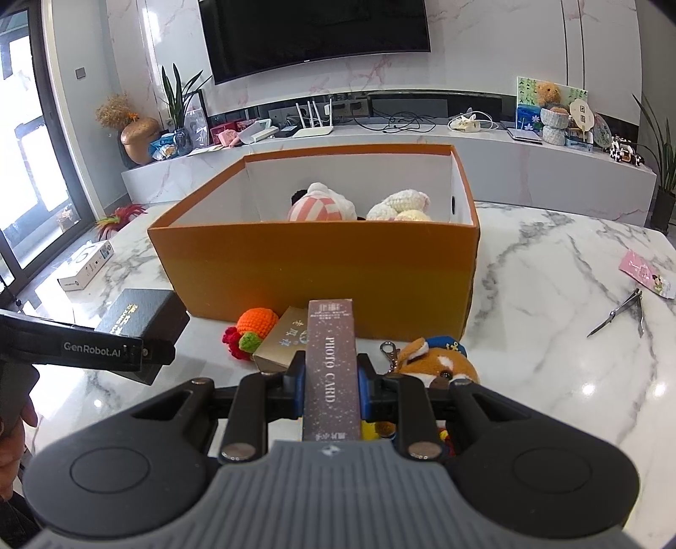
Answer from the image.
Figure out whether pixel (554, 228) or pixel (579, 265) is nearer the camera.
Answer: Pixel (579, 265).
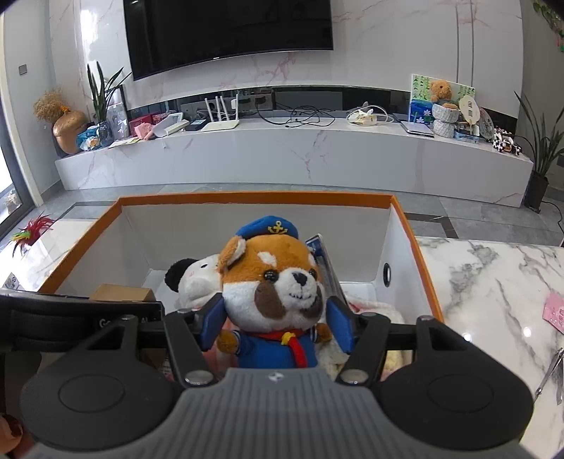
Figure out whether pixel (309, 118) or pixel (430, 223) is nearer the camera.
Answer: Pixel (430, 223).
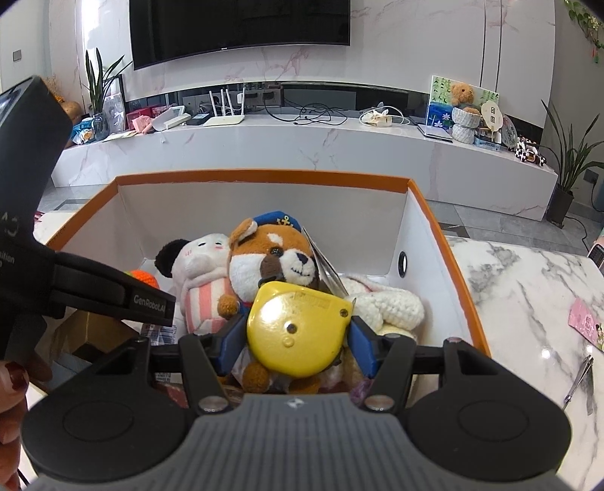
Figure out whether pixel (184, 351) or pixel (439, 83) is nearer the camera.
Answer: Pixel (184, 351).
